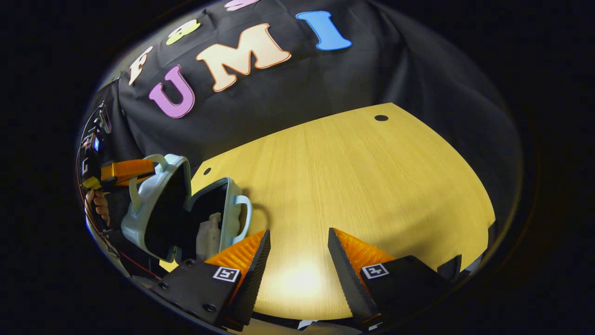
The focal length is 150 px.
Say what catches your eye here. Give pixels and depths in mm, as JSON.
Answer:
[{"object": "yellow wooden table", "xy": [372, 177], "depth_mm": 340}]

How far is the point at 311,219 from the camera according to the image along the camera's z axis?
32.0 cm

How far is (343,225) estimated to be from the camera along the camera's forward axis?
0.926 ft

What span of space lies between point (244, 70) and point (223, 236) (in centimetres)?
69.8

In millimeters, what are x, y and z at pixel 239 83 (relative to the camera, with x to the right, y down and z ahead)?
(-264, -450, 522)

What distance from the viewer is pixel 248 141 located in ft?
2.508

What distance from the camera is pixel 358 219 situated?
0.278 m

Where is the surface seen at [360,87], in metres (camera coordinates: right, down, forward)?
(0.301, -0.453, 0.557)

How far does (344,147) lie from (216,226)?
48.7cm

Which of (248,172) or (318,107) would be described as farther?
(318,107)

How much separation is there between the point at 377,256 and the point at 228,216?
339 millimetres

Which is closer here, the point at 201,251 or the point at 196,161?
the point at 201,251

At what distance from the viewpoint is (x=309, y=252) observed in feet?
0.863

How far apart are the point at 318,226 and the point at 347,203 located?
0.089 metres

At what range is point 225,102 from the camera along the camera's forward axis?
0.581 m

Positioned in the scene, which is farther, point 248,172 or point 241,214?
point 248,172

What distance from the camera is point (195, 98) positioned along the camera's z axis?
527 mm

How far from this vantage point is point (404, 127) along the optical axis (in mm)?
415
